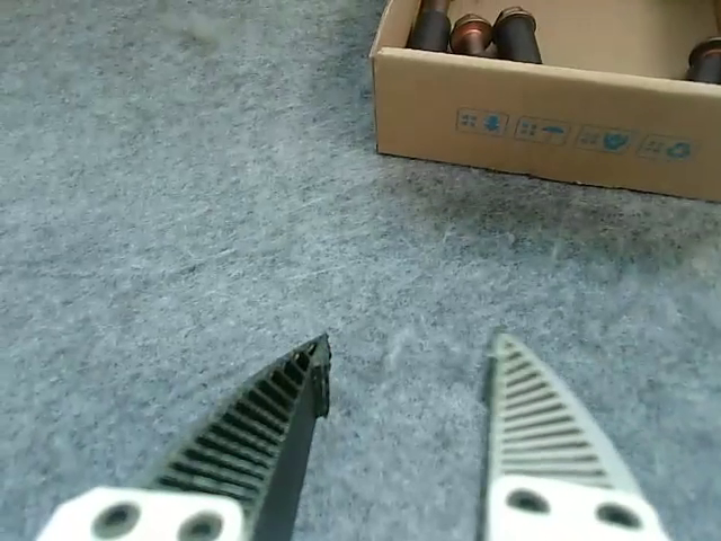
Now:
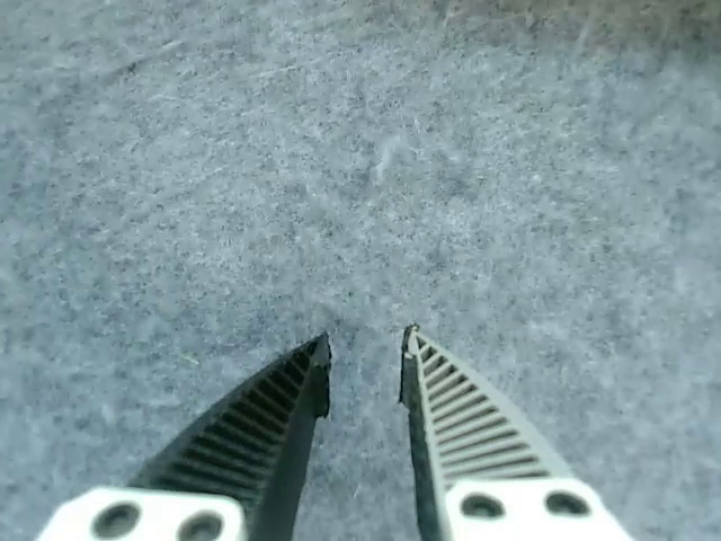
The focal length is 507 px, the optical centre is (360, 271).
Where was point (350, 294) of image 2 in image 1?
[366, 469]
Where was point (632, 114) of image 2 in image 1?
[601, 315]
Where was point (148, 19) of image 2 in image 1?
[208, 232]
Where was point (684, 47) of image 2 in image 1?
[638, 262]
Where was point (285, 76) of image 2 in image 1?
[316, 278]
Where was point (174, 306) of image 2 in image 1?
hidden
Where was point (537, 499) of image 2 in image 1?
on the gripper
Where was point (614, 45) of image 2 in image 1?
[581, 259]
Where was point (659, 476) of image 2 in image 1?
out of view
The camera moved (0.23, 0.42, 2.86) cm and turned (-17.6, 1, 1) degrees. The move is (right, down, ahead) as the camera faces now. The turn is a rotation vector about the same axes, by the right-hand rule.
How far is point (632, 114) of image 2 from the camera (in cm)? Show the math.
Match in image 1: (601, 315)
Lens distortion: small
With the camera's turn undone = (601, 315) rotated by (17.6, -1, -1) degrees = (595, 153)
Parallax in y = 153 - 114 = 39 px
Pixels from centre = 153 - 271 = -118 px
Depth = (focal length · move down - pixels from centre · move ahead) / parallax = (507 · 0.42 - (-118) · 2.86) / 39 = (212.94 - (-337.48)) / 39 = 550.42 / 39 = 14.1 cm
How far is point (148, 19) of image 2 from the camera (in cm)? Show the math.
Match in image 1: (208, 232)
Lens distortion: small
With the camera's turn undone = (208, 232) rotated by (17.6, -1, -1) degrees = (184, 69)
Parallax in y = 69 - 19 = 50 px
Pixels from centre = 69 - 271 = -202 px
Depth = (focal length · move down - pixels from centre · move ahead) / parallax = (507 · 0.42 - (-202) · 2.86) / 50 = (212.94 - (-577.72)) / 50 = 790.66 / 50 = 15.8 cm
